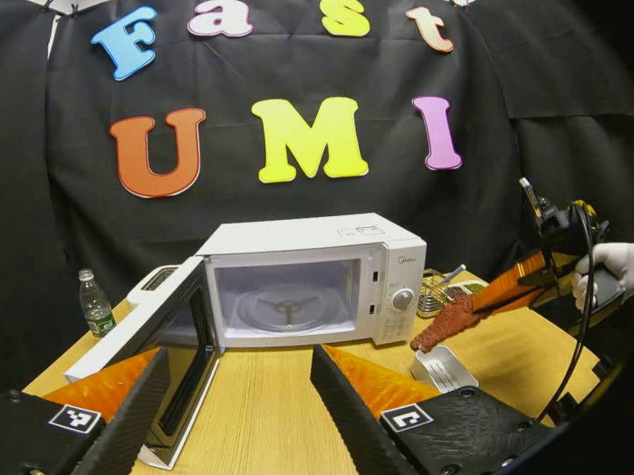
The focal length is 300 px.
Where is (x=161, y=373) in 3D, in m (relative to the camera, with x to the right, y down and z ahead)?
(-0.073, 0.080, 0.115)

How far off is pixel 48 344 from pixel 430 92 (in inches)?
62.49

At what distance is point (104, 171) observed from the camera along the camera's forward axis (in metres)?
0.66

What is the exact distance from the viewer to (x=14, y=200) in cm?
45.7

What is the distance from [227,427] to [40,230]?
793 millimetres

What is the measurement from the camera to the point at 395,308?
492 mm

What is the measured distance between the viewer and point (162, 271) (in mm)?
558

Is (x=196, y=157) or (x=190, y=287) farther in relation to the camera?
(x=196, y=157)

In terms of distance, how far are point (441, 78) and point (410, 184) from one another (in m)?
0.48

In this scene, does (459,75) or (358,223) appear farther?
(459,75)

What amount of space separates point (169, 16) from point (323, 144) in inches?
29.06

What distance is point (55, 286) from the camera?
1.979 ft

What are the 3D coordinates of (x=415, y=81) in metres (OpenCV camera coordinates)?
(0.376, -0.587, 0.829)

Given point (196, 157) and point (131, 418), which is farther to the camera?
point (196, 157)

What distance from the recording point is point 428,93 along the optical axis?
0.84 metres

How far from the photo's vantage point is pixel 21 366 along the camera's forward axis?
0.43 m

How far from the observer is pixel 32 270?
524 mm
